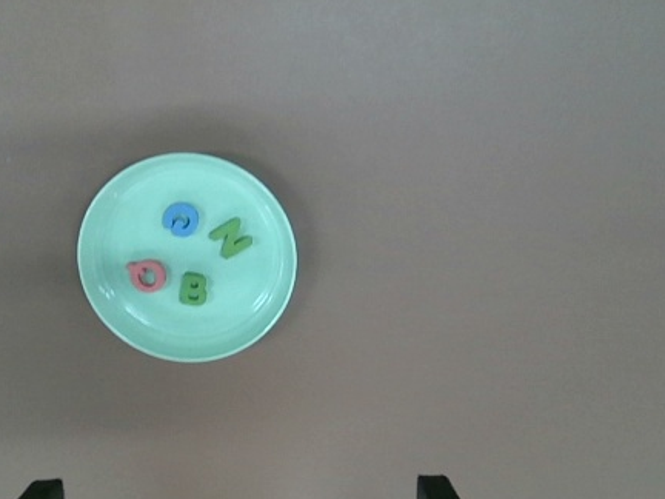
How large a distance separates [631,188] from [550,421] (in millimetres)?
252

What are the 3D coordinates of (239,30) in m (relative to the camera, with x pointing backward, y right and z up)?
(-0.507, -0.080, 0.186)

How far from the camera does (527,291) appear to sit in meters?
0.602

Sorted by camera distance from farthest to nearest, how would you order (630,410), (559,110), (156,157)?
1. (630,410)
2. (559,110)
3. (156,157)

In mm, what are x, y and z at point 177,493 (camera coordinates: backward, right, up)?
(-628, -169, -267)

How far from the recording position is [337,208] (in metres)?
0.559

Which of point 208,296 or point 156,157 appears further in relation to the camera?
point 208,296

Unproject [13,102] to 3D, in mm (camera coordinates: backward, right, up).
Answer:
(-502, -280, 129)

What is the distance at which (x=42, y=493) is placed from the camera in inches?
5.13

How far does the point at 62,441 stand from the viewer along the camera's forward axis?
0.597m

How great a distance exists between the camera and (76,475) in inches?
24.01

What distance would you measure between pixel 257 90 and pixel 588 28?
0.290 m

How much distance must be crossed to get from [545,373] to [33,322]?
1.708ft

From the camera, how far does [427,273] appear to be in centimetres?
58.6

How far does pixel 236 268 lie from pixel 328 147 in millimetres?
142

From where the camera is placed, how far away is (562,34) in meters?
0.537

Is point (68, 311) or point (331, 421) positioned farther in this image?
point (331, 421)

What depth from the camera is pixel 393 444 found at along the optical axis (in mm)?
637

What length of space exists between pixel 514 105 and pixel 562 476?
0.408m

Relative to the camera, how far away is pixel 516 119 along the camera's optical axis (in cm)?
55.3

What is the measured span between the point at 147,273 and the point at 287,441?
9.16 inches

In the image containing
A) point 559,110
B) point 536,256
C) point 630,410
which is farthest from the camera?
point 630,410

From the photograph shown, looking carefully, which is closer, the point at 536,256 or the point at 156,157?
the point at 156,157
